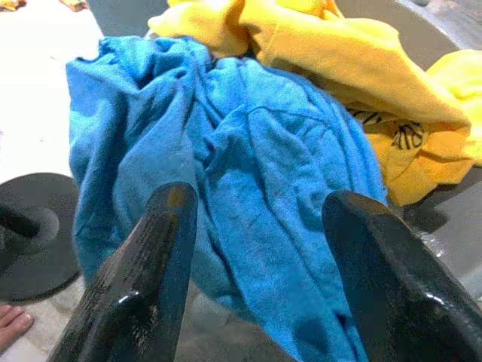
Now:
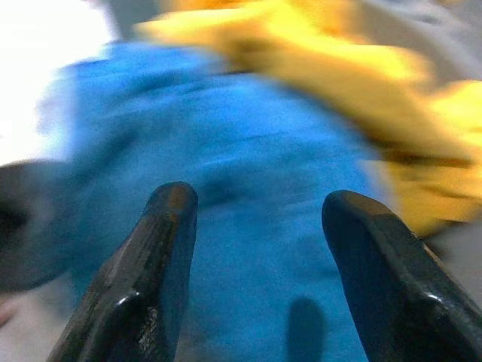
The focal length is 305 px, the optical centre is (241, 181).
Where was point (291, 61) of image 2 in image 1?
[288, 37]
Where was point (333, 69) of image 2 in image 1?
[327, 42]
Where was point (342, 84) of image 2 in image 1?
[336, 55]
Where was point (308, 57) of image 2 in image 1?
[303, 32]
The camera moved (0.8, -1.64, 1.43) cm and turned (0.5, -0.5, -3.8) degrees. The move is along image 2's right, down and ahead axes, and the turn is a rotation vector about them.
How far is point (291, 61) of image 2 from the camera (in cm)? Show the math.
In image 1: (288, 37)
Lens distortion: small
With the camera's turn undone = (288, 37) rotated by (-0.5, 0.5, 3.8) degrees = (300, 44)
Parallax in y = 44 - 61 = -17 px
Pixels from centre = 44 - 181 = -137 px
Depth = (focal length · move down - pixels from centre · move ahead) / parallax = (305 · (-1.64) - (-137) · 1.43) / (-17) = (-500.2 - (-195.91)) / (-17) = -304.29 / (-17) = 17.9 cm
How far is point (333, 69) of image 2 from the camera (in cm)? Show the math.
In image 1: (327, 42)
Lens distortion: small
With the camera's turn undone = (327, 42) rotated by (-0.5, 0.5, 3.8) degrees = (338, 51)
Parallax in y = 51 - 69 = -18 px
Pixels from centre = 51 - 181 = -130 px
Depth = (focal length · move down - pixels from centre · move ahead) / parallax = (305 · (-1.64) - (-130) · 1.43) / (-18) = (-500.2 - (-185.9)) / (-18) = -314.3 / (-18) = 17.5 cm
